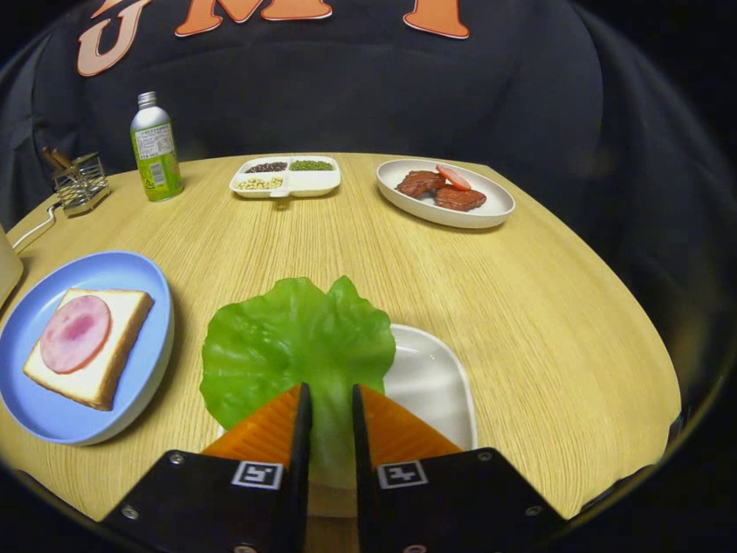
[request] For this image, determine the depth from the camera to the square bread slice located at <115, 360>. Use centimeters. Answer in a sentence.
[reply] The square bread slice located at <115, 360> is at a depth of 12.4 cm.
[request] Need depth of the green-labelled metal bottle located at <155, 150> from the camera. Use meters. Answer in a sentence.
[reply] Looking through the camera, the green-labelled metal bottle located at <155, 150> is about 0.280 m away.
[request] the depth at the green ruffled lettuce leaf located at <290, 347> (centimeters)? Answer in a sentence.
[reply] From the viewpoint of this photo, the green ruffled lettuce leaf located at <290, 347> is 15.3 cm away.
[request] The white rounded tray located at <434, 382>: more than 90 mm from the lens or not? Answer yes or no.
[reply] yes
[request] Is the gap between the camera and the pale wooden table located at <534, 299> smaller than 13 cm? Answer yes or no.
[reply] no
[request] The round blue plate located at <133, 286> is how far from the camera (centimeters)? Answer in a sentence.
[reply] Looking through the camera, the round blue plate located at <133, 286> is about 18.7 cm away.
